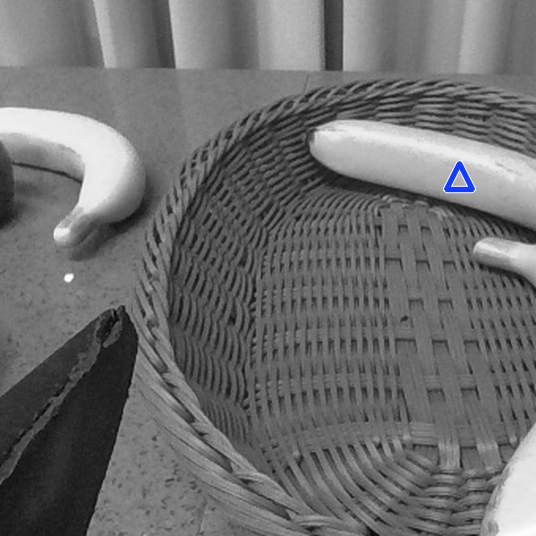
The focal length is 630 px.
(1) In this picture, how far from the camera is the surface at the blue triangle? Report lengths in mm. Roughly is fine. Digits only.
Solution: 367
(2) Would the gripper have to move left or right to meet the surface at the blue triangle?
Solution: right
